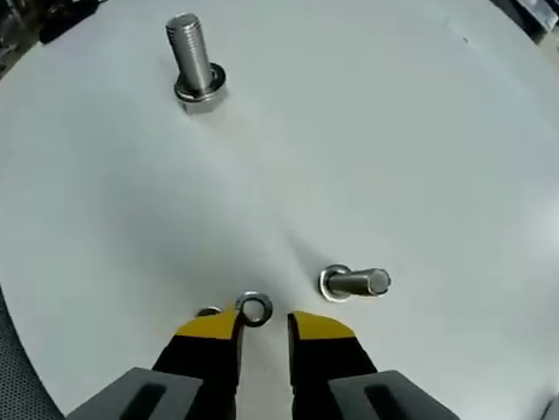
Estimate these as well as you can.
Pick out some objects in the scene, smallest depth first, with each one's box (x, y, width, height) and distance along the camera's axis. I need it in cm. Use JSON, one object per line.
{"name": "silver metal bolt", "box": [318, 264, 74, 39], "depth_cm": 10.5}
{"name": "silver metal bolt", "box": [166, 13, 59, 100], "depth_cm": 14.8}

